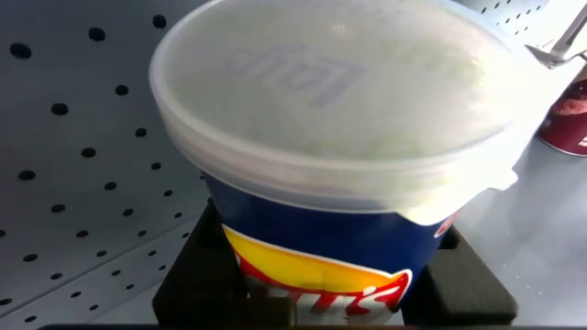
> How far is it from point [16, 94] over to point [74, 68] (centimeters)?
2.6 centimeters
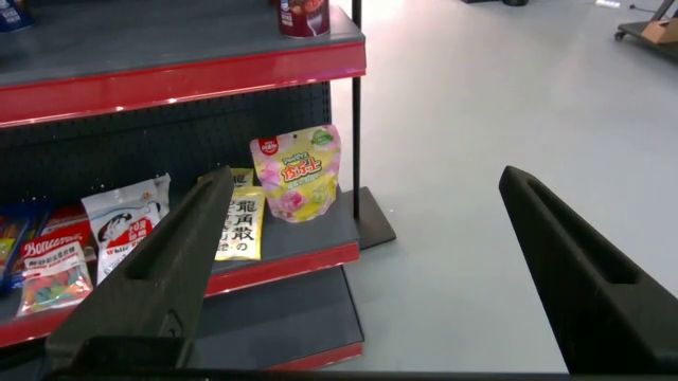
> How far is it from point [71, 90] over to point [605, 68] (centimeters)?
290.8 centimeters
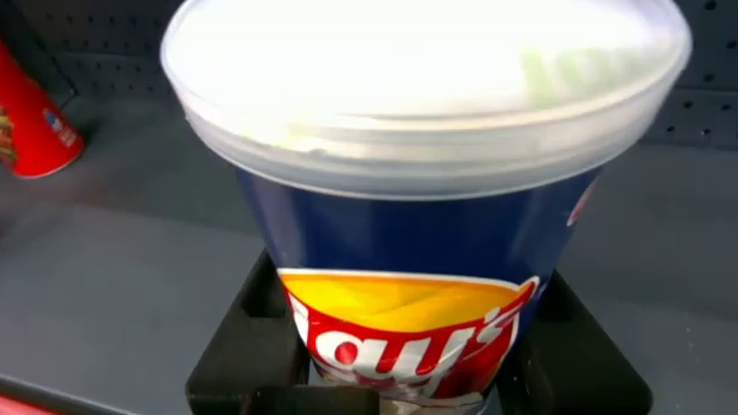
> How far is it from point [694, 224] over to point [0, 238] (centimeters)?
52.6 centimeters
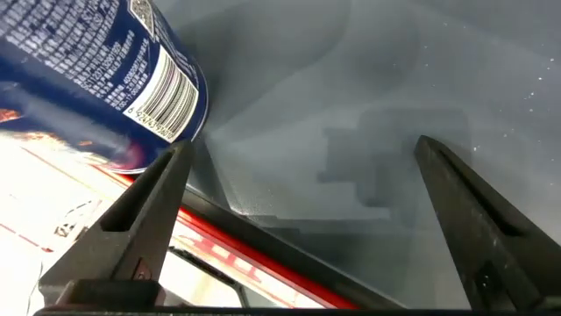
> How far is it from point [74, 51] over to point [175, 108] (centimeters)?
4.3 centimeters
